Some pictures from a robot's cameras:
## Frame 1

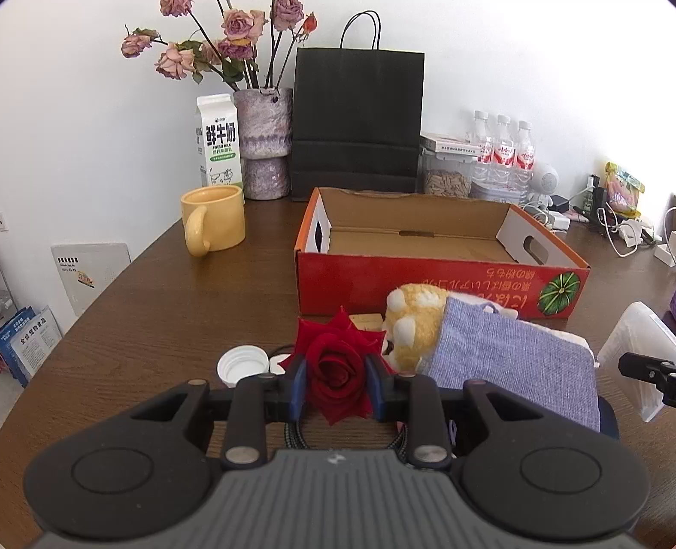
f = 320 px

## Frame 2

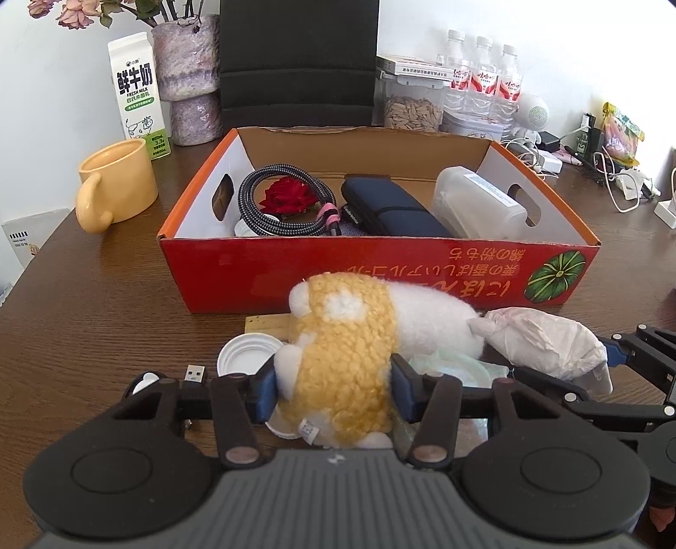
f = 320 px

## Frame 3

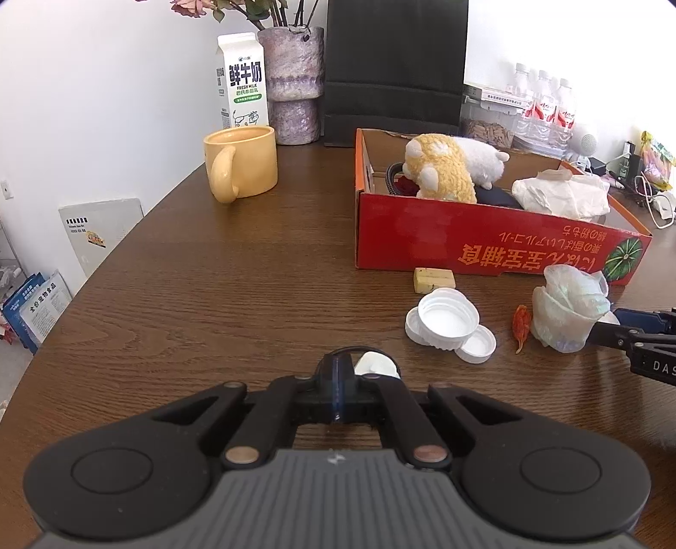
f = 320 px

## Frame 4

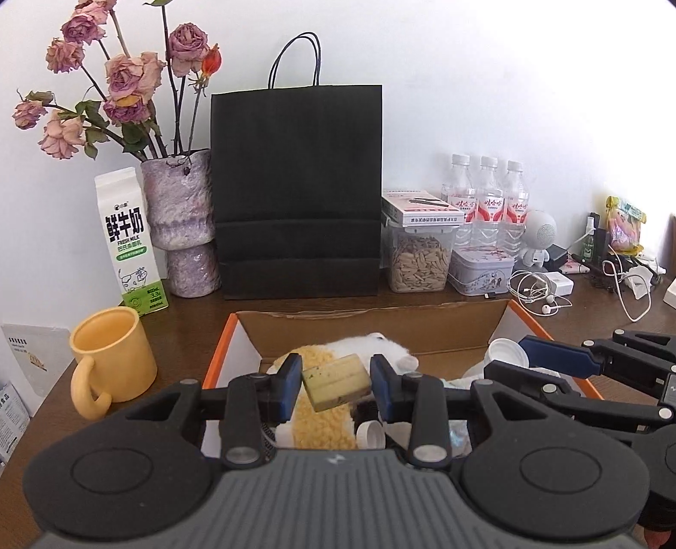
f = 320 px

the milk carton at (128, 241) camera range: 40.4 cm
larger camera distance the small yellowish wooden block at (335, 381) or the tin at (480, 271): The tin
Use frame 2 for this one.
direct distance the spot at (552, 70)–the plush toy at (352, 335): 76.8 cm
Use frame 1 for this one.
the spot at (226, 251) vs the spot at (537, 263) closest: The spot at (537, 263)
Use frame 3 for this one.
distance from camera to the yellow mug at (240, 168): 36.1 cm
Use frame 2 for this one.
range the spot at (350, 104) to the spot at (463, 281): 39.3 cm
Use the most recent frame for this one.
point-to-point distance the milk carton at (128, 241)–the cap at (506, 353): 48.5 cm
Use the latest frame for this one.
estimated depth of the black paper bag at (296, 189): 45.1 cm
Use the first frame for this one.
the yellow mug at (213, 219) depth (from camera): 41.6 cm
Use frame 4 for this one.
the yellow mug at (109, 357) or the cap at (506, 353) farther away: The yellow mug
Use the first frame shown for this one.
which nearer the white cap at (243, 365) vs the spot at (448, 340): The spot at (448, 340)
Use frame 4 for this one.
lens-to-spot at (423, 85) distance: 48.8 cm
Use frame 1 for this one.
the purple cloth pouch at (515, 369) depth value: 18.3 cm
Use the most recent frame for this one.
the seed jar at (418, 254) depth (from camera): 49.1 cm
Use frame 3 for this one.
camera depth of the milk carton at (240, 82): 45.7 cm
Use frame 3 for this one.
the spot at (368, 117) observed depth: 54.0 cm
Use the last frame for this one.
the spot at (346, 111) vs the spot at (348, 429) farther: The spot at (346, 111)
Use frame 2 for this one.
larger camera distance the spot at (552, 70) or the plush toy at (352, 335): The spot at (552, 70)
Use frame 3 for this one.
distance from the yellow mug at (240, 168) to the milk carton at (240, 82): 22.5 cm
